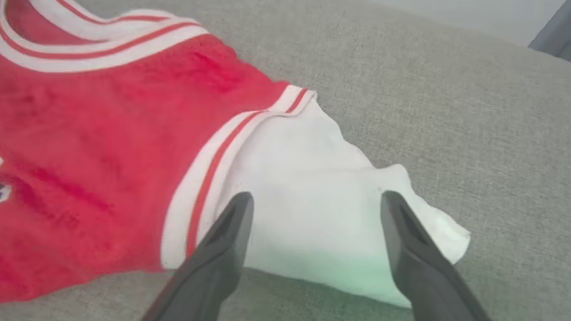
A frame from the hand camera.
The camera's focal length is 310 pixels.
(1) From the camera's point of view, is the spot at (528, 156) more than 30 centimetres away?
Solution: No.
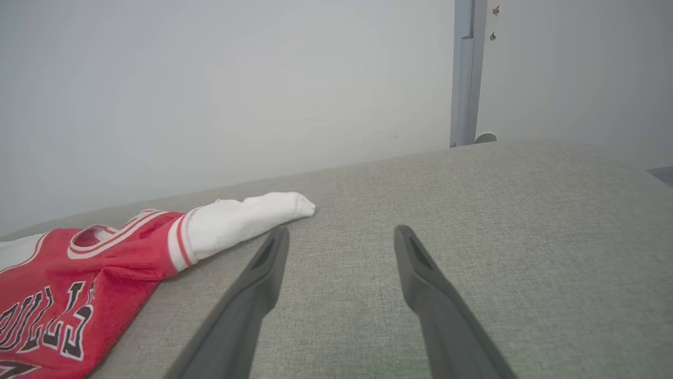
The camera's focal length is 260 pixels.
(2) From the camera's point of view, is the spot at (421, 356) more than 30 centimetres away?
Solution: No.
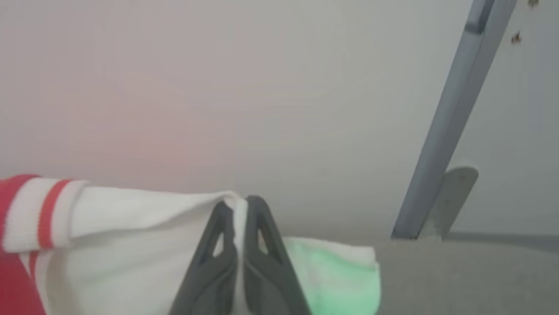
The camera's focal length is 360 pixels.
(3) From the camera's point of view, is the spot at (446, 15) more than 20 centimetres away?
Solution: Yes.
